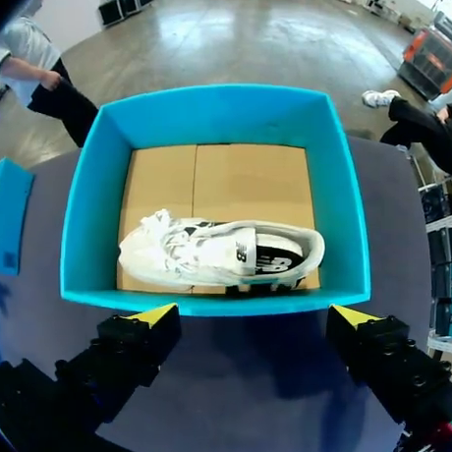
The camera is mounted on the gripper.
Judging by the image, how wide do you think the white shoe @ (221, 254) is? No need to be exact.
Answer:
74 mm.
